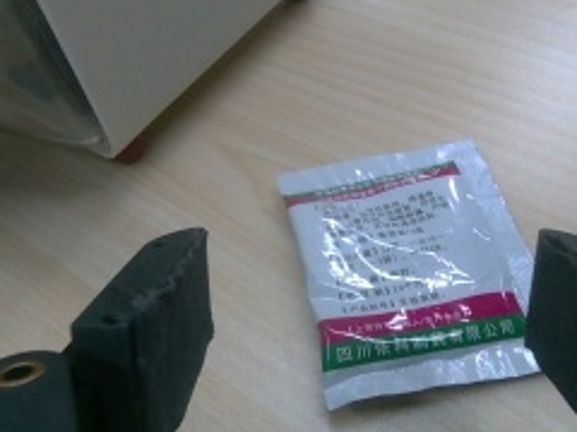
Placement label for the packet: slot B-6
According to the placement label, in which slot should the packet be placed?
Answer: Slot B-6
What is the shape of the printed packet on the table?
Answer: The packet is flat and roughly rectangular.
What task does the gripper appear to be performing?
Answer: Picking up a small packet
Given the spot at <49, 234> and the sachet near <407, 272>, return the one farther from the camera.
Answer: The spot at <49, 234>
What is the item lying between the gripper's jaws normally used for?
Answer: It is normally used to hold a small portion of a product, sealed until it is needed.
